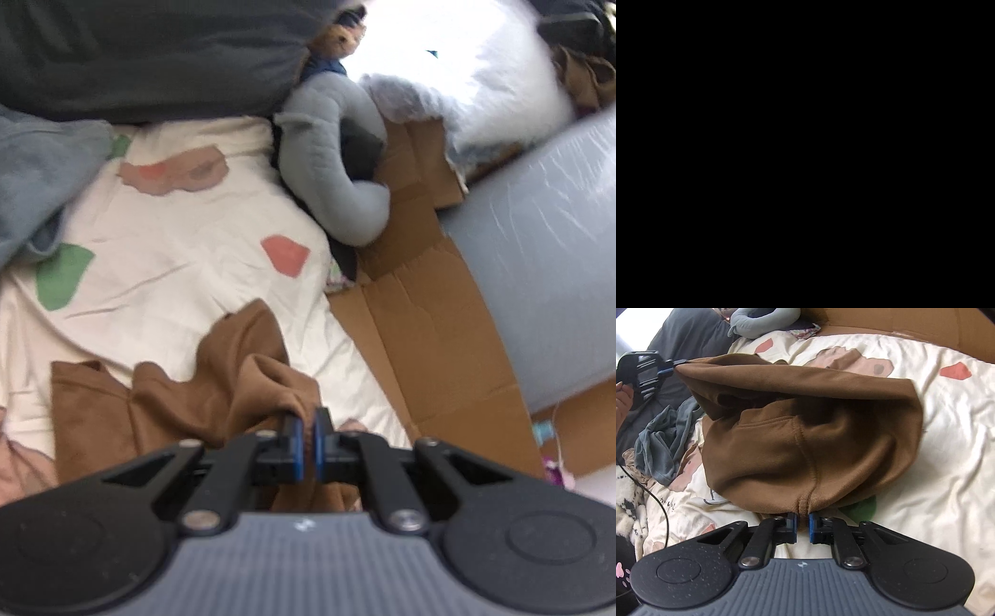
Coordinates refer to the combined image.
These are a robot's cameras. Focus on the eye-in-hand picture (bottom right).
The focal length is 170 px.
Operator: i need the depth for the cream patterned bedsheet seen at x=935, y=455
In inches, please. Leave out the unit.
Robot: 6.5
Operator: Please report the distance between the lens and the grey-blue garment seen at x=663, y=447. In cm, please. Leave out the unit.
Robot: 39.8
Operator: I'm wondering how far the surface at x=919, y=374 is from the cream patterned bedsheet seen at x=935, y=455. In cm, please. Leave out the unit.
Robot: 16.6
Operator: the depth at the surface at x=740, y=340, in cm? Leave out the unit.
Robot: 58.0
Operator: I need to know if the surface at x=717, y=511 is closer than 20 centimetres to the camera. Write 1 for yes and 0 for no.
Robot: 0
